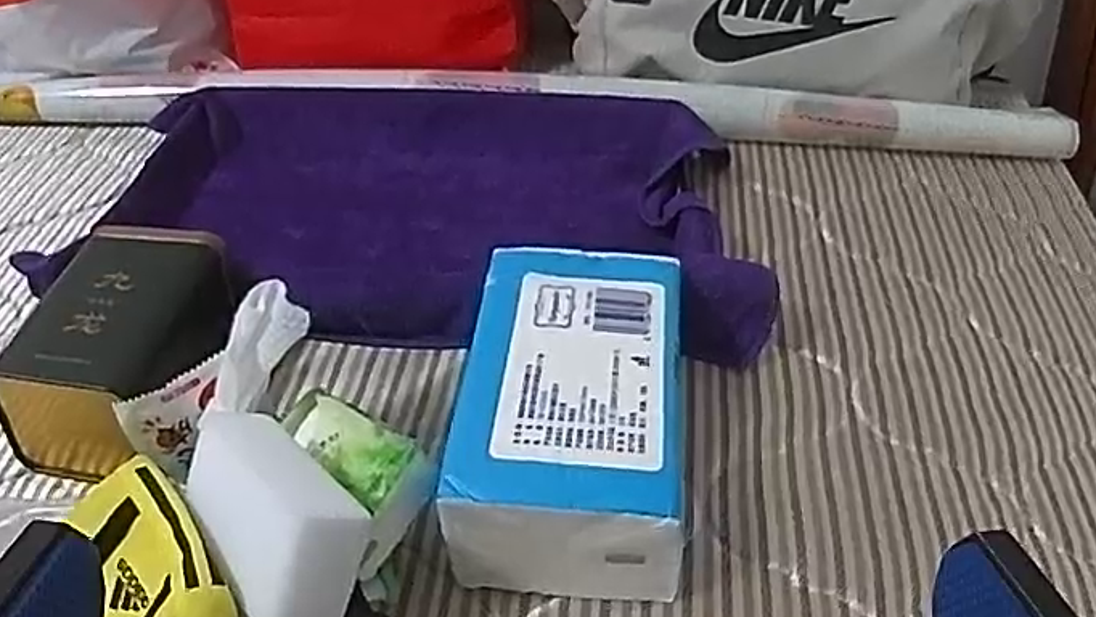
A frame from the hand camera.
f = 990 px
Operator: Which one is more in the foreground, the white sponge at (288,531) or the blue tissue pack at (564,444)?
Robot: Pretty sure it's the white sponge.
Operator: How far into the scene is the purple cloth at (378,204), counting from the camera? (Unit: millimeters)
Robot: I'd say 606 mm.
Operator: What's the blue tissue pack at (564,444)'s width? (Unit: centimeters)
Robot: I'd say 8.9 cm.
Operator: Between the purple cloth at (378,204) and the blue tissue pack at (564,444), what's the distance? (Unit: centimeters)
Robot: Approximately 27.9 cm.
